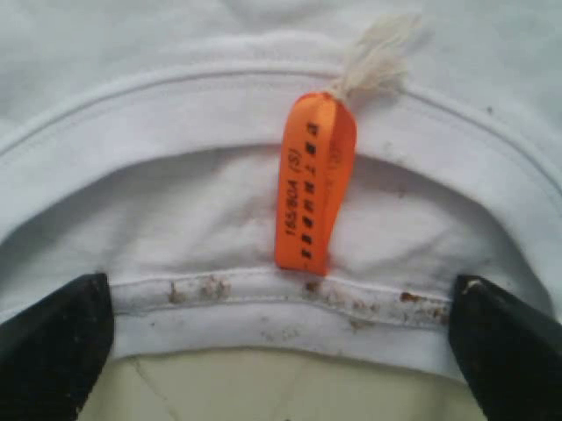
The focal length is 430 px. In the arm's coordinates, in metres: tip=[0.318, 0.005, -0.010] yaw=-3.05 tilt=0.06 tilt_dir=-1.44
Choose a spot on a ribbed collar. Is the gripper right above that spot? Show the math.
Ribbed collar: at (262, 307)
Spot straight below the gripper: (285, 296)
Error right in the image ≈ -0.007 m
Error up in the image ≈ -0.003 m
Image right, in the arm's axes = (cos(yaw), sin(yaw)) = (cos(-3.05), sin(-3.05)) = (-0.996, -0.091)
Image up, in the arm's axes = (-sin(yaw), cos(yaw)) = (0.091, -0.996)
Move = error right * image right + error up * image up = -0.007 * (-0.996, -0.091) + (-0.003) * (0.091, -0.996) = (0.007, 0.004) m
Goal = tip + move = (0.318, 0.005) + (0.007, 0.004) = (0.325, 0.009) m
Length of the move = sqrt(0.007^2 + 0.004^2) = 0.008 m
Lined up (within 0.02 m)? 0.008 < 0.02, so yes
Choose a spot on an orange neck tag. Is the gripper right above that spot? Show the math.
Orange neck tag: at (315, 185)
Spot straight below the gripper: (285, 296)
Error right in the image ≈ 0.006 m
Error up in the image ≈ 0.037 m
Image right, in the arm's axes = (cos(yaw), sin(yaw)) = (cos(-3.05), sin(-3.05)) = (-0.996, -0.091)
Image up, in the arm's axes = (-sin(yaw), cos(yaw)) = (0.091, -0.996)
Move = error right * image right + error up * image up = 0.006 * (-0.996, -0.091) + 0.037 * (0.091, -0.996) = (-0.003, -0.037) m
Goal = tip + move = (0.318, 0.005) + (-0.003, -0.037) = (0.315, -0.032) m
Length of the move = sqrt((-0.003)^2 + (-0.037)^2) = 0.037 m
Lined up (within 0.02 m)? 0.037 >= 0.02, so no
